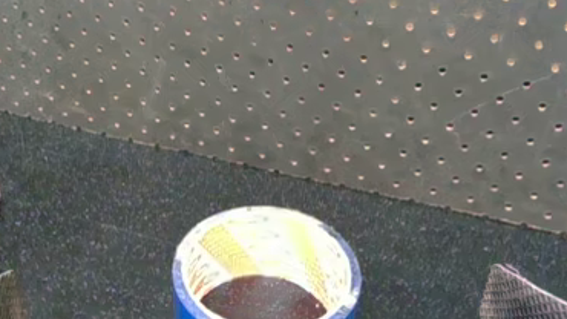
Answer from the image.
Would the gripper still be short of the blue tape roll near (267, 298) after advancing 20 cm in the direction it points? True or false?
Answer:
false
Please report the left/right offset of the blue tape roll near (267, 298) from the gripper.
Answer:
For the blue tape roll near (267, 298): 0.5 cm to the right.
up or down in the cam view to aim at the blue tape roll near (267, 298)
Answer:
Nudge it down.
